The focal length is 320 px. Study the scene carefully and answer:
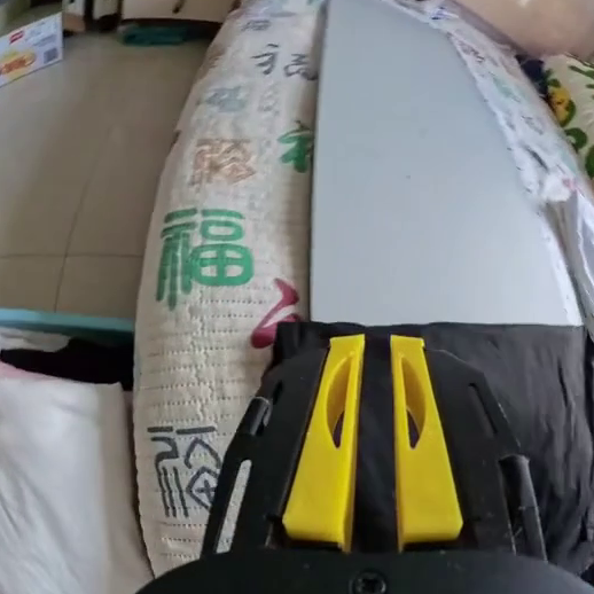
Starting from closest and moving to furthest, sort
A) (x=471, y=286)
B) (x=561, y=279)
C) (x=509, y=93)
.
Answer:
1. (x=471, y=286)
2. (x=561, y=279)
3. (x=509, y=93)

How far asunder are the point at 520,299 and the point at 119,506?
0.636 meters

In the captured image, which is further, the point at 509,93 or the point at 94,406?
the point at 509,93

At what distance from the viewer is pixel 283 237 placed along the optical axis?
0.379m

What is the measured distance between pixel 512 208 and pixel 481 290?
285 mm

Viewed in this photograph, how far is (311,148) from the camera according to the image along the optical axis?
1.505 feet

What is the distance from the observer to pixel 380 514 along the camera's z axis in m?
0.252

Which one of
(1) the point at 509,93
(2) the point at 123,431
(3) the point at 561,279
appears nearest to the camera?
(2) the point at 123,431

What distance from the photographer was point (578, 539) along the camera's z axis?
0.271 m

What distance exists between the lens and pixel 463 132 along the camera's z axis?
2.044 feet

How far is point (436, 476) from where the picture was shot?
0.201ft

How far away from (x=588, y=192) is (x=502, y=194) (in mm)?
824

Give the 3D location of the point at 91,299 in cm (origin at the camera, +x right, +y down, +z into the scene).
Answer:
(-57.5, -0.6, 81.9)

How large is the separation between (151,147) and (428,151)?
37.38 inches

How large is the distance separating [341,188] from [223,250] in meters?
0.179

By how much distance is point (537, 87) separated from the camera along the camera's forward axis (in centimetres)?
128.1

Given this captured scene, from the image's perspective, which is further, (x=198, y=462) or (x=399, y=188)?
(x=399, y=188)

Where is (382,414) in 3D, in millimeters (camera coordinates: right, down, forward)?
(82, 117, 298)

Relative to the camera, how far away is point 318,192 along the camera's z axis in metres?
0.406

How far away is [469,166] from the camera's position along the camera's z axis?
56.3 cm

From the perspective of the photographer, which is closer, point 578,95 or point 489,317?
point 489,317

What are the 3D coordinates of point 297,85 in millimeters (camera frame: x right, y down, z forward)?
(-18, -382, 525)

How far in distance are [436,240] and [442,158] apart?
21.7 centimetres
